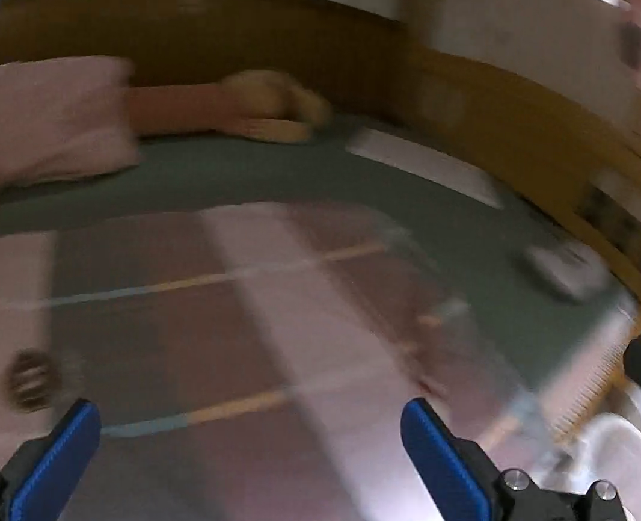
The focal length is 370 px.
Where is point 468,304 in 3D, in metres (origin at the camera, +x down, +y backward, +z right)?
(0.069, -0.611, 0.263)

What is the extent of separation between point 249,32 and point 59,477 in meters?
1.518

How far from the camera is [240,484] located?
28.2 cm

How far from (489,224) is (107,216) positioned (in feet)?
3.057

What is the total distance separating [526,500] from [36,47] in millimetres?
1468

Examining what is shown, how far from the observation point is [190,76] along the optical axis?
3.967 feet

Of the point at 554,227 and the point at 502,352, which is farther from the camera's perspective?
the point at 554,227

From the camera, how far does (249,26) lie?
1.219 meters

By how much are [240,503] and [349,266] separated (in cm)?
41.1

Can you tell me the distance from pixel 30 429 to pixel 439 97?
1782 mm

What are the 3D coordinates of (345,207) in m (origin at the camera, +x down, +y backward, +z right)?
(-0.109, -0.753, 0.052)

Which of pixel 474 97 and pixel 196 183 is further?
pixel 474 97

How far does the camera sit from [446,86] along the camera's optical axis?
148.3cm

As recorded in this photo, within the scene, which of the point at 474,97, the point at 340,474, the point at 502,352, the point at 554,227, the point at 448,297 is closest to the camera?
the point at 340,474

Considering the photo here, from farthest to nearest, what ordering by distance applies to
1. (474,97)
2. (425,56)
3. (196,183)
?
(425,56), (474,97), (196,183)

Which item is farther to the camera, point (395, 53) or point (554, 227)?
point (395, 53)

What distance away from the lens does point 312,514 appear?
0.274m

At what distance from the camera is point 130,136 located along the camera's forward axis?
0.812 meters

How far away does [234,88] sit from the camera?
3.475 ft

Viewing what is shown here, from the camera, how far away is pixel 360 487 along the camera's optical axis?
307 millimetres

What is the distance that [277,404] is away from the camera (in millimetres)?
367

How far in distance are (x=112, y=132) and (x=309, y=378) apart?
74.4 cm

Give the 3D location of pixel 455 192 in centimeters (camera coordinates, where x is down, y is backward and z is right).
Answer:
(-21.2, -108.2, 42.2)
